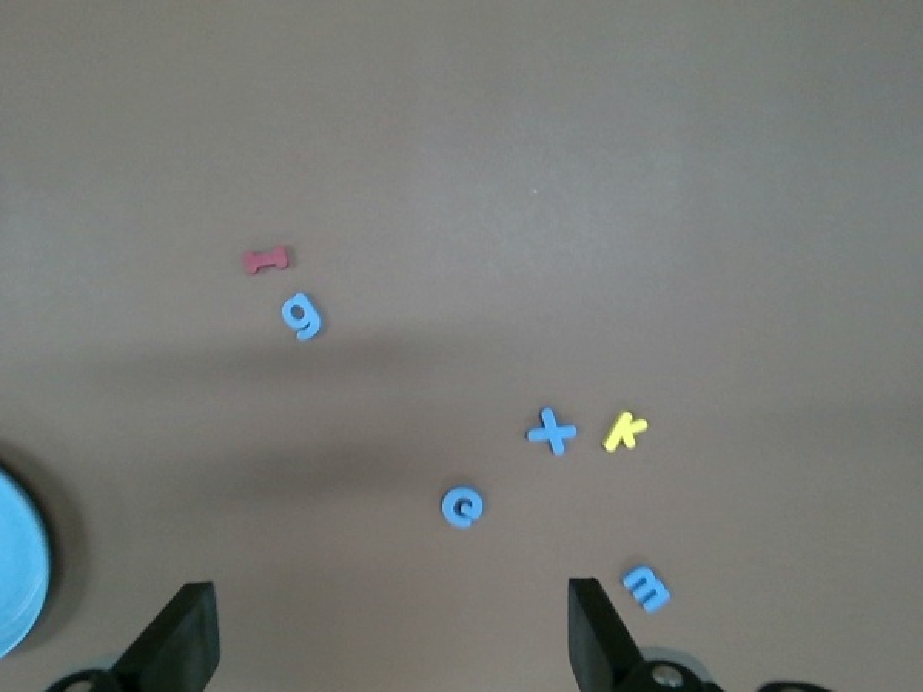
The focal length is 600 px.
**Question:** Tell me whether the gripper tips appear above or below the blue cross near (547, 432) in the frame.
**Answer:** below

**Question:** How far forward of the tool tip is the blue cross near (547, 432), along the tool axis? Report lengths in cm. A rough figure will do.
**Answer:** 30

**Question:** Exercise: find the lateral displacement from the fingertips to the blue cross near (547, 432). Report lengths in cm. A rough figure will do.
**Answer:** right: 10

